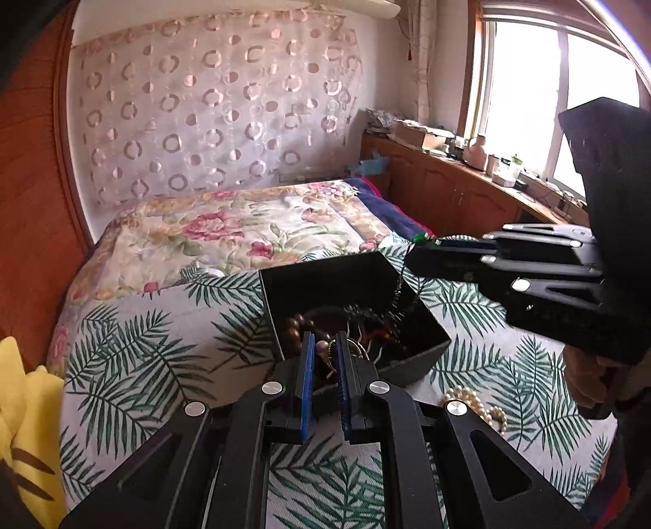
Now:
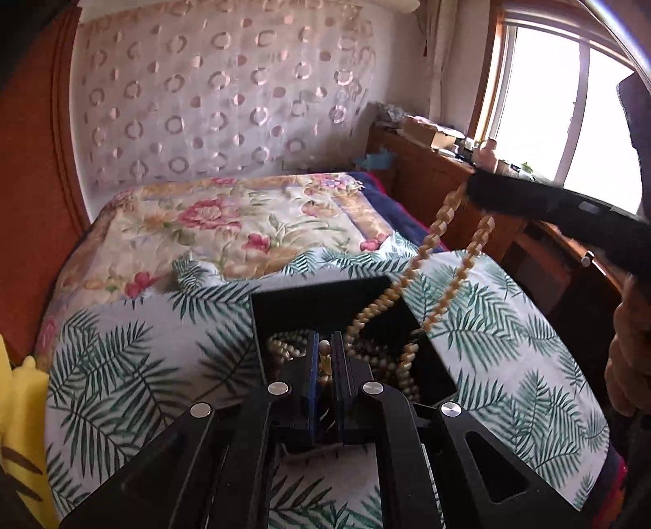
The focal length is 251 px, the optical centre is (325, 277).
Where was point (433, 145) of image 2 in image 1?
[424, 147]
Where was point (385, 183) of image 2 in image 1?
[380, 187]
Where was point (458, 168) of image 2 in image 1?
[450, 166]
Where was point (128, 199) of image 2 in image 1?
[132, 216]
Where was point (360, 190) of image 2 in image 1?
[356, 195]
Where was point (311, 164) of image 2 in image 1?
[307, 174]
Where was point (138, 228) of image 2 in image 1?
[144, 242]
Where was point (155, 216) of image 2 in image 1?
[159, 230]
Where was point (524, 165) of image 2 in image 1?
[514, 157]
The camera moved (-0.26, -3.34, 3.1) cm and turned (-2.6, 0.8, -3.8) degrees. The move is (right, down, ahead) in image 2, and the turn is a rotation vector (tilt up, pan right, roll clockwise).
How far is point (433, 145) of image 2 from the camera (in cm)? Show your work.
Same point in image 1: (424, 147)
Lens distortion: too large to triangulate
Estimated depth ≈ 140.2 cm
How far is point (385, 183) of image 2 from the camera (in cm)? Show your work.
Same point in image 1: (380, 187)
Lens distortion: small
Without the rotation = (380, 187) rotated by (2.6, -0.8, 3.8) degrees = (384, 178)
Disparity in y = 178 - 183 = -5 px, too small to triangulate
Estimated depth ≈ 174.9 cm
